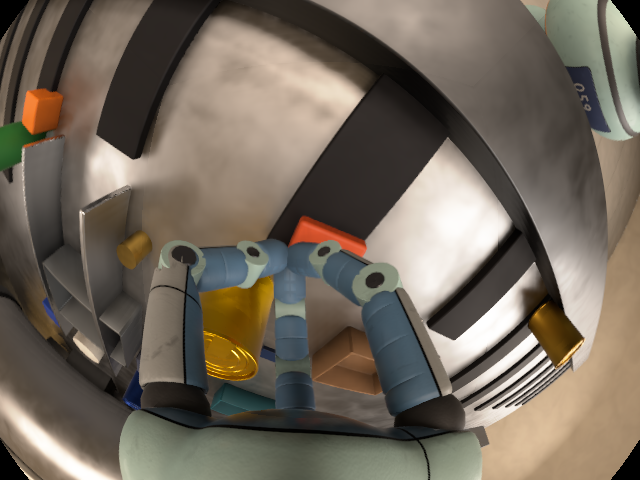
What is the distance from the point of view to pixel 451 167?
0.145 meters

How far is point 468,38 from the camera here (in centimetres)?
6.7

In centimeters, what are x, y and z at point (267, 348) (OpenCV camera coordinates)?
(-6.0, 12.5, 23.6)

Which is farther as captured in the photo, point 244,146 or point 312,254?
point 244,146

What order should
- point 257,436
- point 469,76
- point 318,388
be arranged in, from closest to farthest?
point 257,436, point 469,76, point 318,388

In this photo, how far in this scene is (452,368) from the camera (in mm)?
284

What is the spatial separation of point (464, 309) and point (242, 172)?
245mm

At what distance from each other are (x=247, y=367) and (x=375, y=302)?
0.115 metres

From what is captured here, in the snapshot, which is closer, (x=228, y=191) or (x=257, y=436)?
(x=257, y=436)

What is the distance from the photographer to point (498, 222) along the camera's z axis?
0.165 meters

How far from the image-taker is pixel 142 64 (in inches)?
3.65

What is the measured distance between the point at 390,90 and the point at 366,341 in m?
0.218

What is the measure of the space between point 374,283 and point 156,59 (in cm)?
19.6

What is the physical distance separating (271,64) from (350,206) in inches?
4.34

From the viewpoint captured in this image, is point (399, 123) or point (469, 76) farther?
point (399, 123)

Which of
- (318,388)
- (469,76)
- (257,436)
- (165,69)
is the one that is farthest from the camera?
(318,388)

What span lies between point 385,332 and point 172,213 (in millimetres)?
182

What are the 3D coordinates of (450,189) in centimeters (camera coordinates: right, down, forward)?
(10.1, -3.9, 15.3)

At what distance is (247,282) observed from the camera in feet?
0.325

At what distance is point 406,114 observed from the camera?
119mm

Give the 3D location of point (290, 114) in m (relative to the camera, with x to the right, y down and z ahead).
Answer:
(-0.019, -0.081, 0.131)

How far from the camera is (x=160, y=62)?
9.5cm

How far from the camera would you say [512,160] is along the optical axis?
0.097 m
